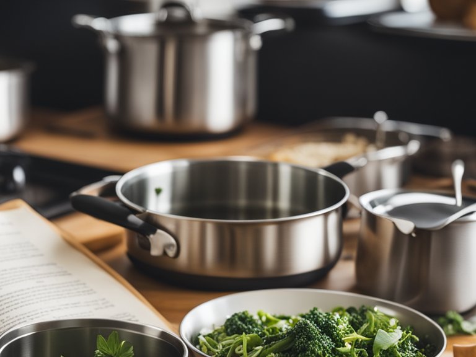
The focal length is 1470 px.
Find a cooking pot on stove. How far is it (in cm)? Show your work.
Position in the image: (227, 221)
Edges: (74, 205), (340, 225)
Size in pixels = √((340 - 74)² + (225 - 205)²) = 267 px
Real size ≈ 27.3 cm
Distance from the camera = focal length × real size / size in pixels = 1470 × 27.3 / 267 = 150.3 cm
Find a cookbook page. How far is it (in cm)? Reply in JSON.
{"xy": [4, 279], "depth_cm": 141.7}
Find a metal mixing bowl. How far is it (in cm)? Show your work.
Position in the image: (297, 307)
Edges: (180, 331), (444, 348)
Size in pixels = √((444 - 180)² + (348 - 331)²) = 265 px
Real size ≈ 24.1 cm
Distance from the camera = focal length × real size / size in pixels = 1470 × 24.1 / 265 = 133.7 cm
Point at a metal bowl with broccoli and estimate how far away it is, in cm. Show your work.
Position in the image: (309, 343)
Edges: (183, 338), (443, 348)
Size in pixels = √((443 - 183)² + (348 - 338)²) = 260 px
Real size ≈ 22.8 cm
Distance from the camera = focal length × real size / size in pixels = 1470 × 22.8 / 260 = 128.9 cm
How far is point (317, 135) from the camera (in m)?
1.97
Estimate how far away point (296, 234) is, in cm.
145.6
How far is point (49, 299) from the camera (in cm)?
139.9
